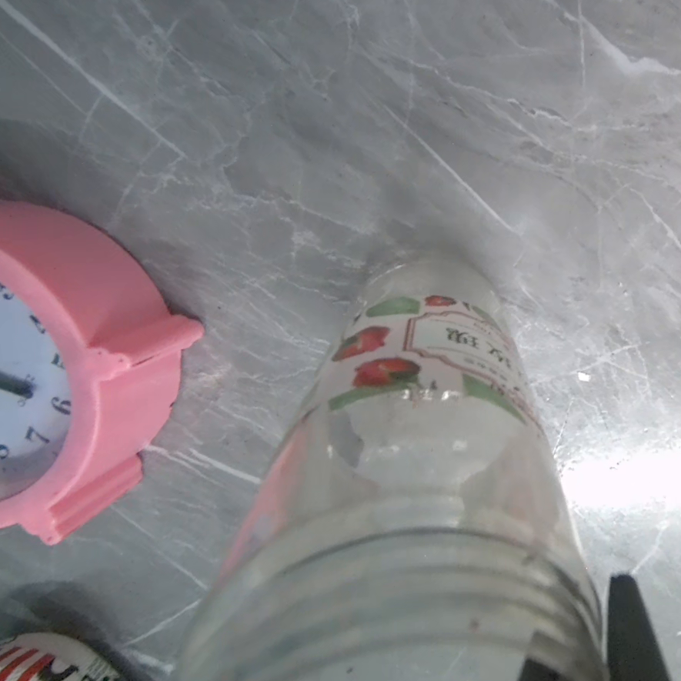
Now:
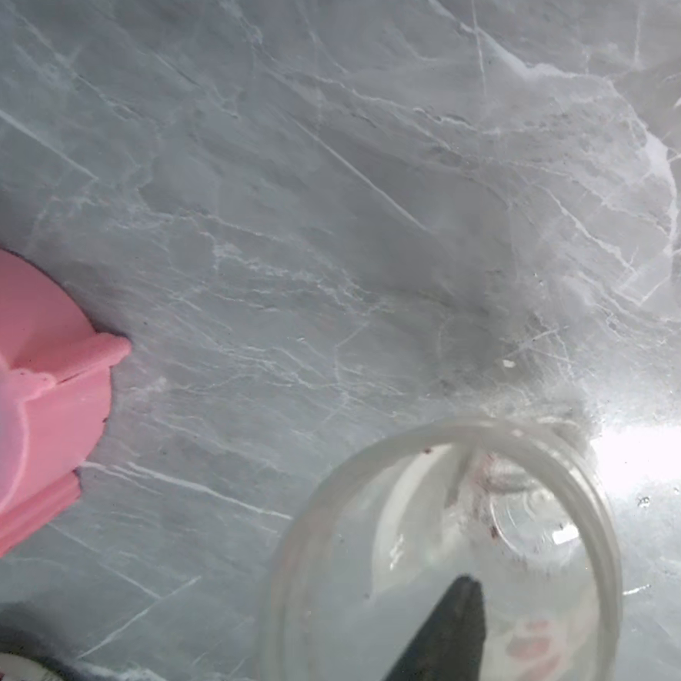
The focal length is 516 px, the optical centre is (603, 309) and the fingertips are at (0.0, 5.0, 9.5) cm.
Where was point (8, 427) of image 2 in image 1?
[81, 407]
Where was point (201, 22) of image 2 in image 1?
out of view
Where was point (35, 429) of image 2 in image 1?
[106, 411]
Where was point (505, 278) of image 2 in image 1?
[588, 285]
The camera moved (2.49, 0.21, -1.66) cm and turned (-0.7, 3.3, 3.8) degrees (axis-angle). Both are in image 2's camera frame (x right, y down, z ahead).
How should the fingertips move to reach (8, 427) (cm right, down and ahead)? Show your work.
Same point in image 1: (81, 407)
Lens distortion: small
With the camera's turn undone = (81, 407) rotated by (0.7, -3.3, -3.8) degrees = (27, 444)
Shift in x = 27 - 8 = 19 px
Pixels from centre = 27 - 603 = -576 px
Depth = (focal length · move right - pixels from centre · move ahead) / shift = (516 · 2.49 - (-576) · (-1.66)) / 19 = (1284.84 - 956.16) / 19 = 328.68 / 19 = 17.3 cm
Right of the camera ≈ -20.0 cm
Down from the camera ≈ 3.6 cm
Offset = (right, down, depth) - fingertips = (-20.0, 3.6, 17.3) - (0.0, 5.0, 9.5) = (-20.0, -1.4, 7.8) cm
Would the fingertips close on that exact spot? no
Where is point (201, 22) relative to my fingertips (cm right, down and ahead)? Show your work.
Same point in image 1: out of view, so can't triangulate
Depth ≈ 19.6 cm
Right of the camera ≈ -15.3 cm
Down from the camera ≈ -10.3 cm
Offset = (right, down, depth) - fingertips = (-15.3, -10.3, 19.6) - (0.0, 5.0, 9.5) = (-15.3, -15.3, 10.1) cm
Would the fingertips close on that exact spot? no
